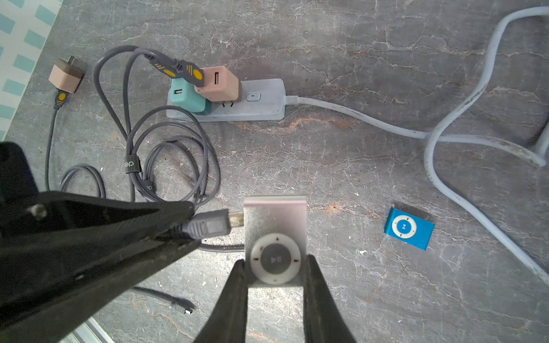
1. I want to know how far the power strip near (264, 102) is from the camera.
Looks like 24.3 centimeters.
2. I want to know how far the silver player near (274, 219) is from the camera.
Looks like 8.7 centimeters.
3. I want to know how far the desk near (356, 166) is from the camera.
Looks like 23.3 centimeters.
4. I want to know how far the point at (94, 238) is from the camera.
Looks like 6.8 centimeters.
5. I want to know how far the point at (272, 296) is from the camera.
Looks like 24.4 centimeters.
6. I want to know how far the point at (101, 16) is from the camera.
Looks like 38.3 centimeters.
